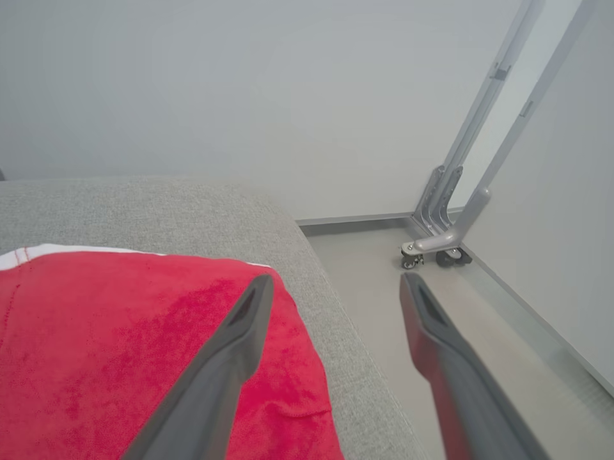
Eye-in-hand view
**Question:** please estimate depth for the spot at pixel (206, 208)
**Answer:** About 31.5 cm

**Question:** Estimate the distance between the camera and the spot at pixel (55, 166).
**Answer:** About 55.0 cm

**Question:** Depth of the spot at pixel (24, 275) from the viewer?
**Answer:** About 15.0 cm

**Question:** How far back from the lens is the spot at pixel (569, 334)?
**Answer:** About 60.4 cm

